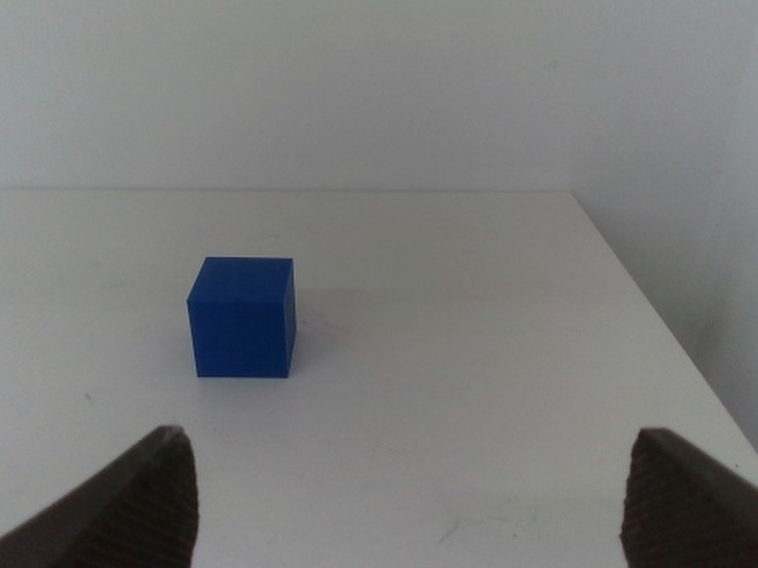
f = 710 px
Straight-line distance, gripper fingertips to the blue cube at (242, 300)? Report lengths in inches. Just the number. 10.9
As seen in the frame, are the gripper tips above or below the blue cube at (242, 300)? below
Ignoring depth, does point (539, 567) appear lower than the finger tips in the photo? yes
